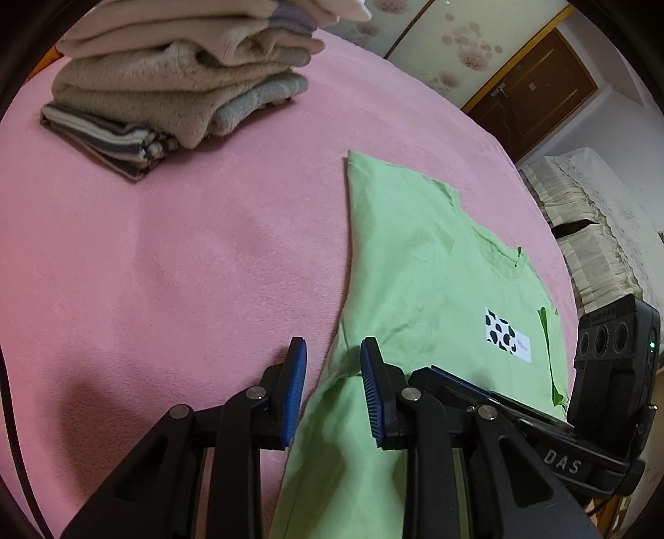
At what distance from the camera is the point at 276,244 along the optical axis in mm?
161

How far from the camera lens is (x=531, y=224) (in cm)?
53.5

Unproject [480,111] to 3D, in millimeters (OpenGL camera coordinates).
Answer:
(1566, 1748, -1865)

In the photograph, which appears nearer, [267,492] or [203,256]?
[267,492]

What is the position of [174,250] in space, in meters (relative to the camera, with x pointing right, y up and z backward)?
(-0.093, 0.017, -0.131)

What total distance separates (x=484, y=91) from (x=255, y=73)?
7.038 ft

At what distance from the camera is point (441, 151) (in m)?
0.401

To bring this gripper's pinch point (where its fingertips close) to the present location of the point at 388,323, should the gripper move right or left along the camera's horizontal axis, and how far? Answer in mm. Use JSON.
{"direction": "right", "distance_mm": 38}

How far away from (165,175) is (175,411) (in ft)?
0.542

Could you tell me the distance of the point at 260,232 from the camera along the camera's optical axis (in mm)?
161

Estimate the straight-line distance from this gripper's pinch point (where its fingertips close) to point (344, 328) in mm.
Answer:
20

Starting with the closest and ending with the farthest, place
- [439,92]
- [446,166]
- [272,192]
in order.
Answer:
[272,192]
[446,166]
[439,92]

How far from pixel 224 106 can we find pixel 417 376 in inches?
9.17

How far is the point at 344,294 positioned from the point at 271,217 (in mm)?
73

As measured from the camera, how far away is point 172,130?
0.138m

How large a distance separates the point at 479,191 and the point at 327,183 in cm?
34.4

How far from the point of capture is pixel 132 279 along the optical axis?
11.3 centimetres

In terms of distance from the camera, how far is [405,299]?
176 mm

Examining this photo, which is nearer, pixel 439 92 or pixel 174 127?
pixel 174 127

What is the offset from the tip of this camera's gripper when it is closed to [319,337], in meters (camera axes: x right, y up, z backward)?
(-0.006, 0.001, -0.013)

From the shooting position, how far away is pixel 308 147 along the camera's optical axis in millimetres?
225

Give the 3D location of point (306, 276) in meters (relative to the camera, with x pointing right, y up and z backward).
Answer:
(-0.014, 0.002, -0.159)

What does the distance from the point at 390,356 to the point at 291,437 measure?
9.7cm

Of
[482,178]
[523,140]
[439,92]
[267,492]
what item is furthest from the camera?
[523,140]

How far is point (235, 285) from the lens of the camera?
138 mm

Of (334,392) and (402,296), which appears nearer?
(334,392)

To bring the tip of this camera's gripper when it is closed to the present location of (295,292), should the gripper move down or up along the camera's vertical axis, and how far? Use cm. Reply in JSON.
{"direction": "up", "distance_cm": 2.7}
